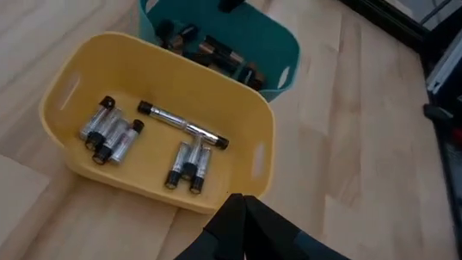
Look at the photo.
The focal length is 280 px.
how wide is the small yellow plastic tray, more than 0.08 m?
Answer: Yes
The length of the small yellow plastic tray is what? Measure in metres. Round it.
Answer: 0.16 m
